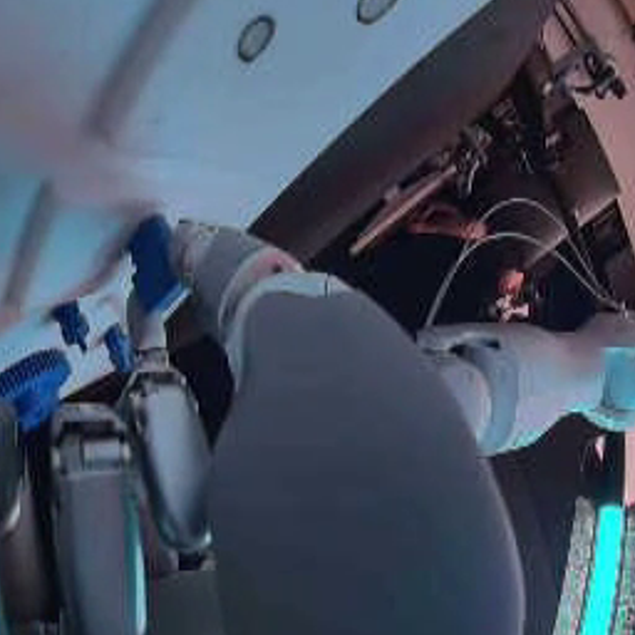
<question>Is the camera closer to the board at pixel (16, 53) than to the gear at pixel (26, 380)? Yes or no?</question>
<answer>Yes</answer>
